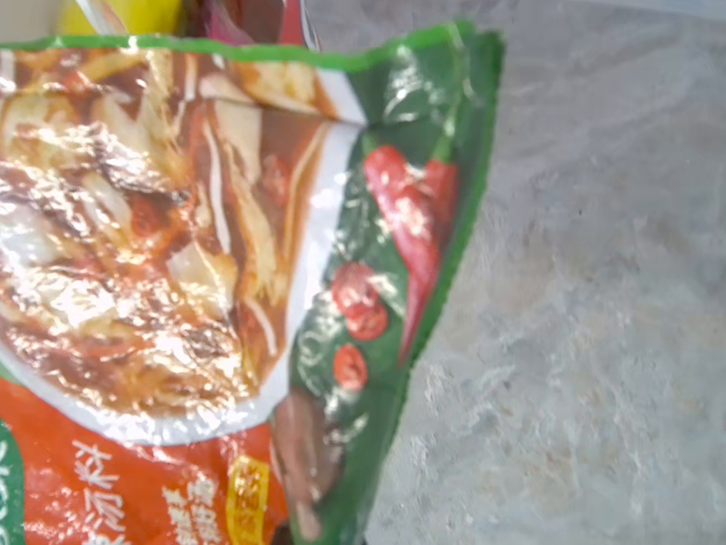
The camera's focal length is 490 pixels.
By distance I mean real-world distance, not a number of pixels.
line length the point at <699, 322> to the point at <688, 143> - 131 mm
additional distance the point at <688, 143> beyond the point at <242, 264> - 310 mm
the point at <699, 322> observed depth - 349 mm
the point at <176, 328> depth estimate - 90 mm
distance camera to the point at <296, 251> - 71 mm
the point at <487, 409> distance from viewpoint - 355 mm
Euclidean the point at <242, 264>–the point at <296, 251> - 13 mm
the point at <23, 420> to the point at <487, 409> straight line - 306 mm
